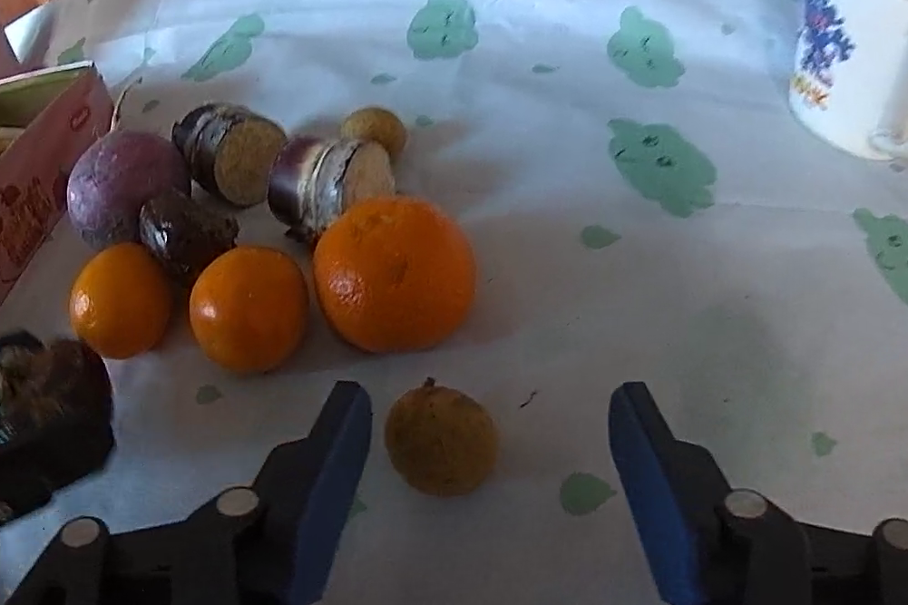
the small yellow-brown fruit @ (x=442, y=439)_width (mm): 28
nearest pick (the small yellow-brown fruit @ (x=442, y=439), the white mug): small yellow-brown fruit
